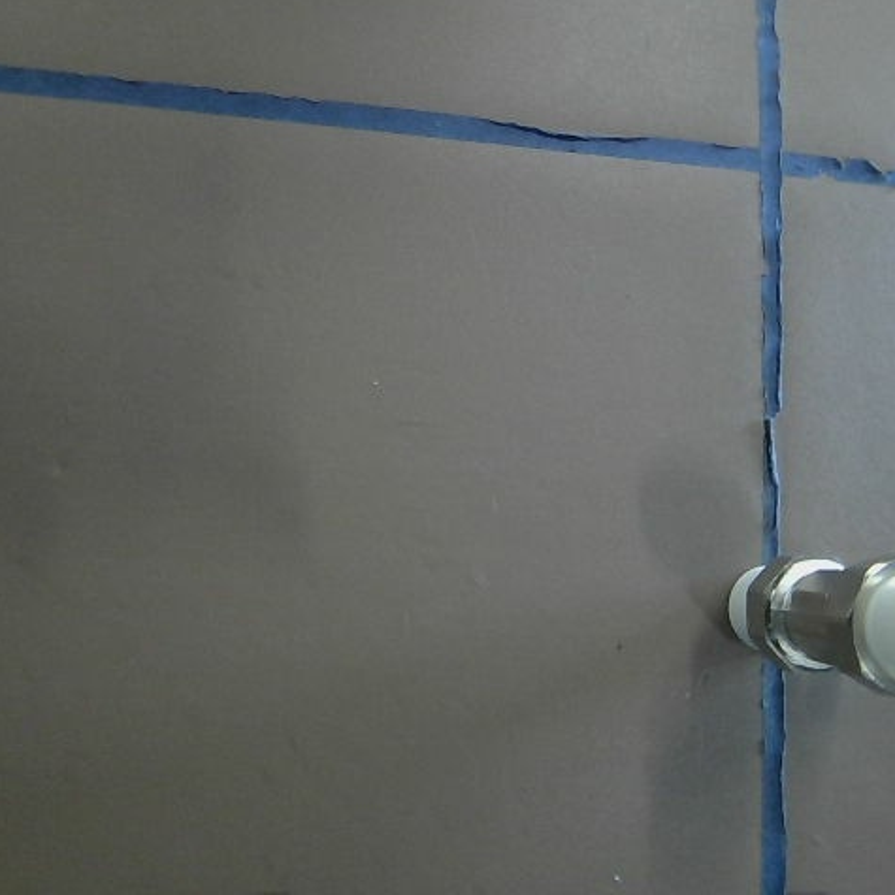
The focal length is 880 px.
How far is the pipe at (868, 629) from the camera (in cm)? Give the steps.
Physical span: about 3.6 cm
Opposite edges: (868, 562), (868, 684)
Span in pixels = 684 - 562 = 122 px
Distance = focal length * physical span / span in pixels = 880 * 3.6 / 122 = 26.0 cm
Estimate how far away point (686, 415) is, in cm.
33.9
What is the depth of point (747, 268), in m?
0.350
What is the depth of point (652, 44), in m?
0.352
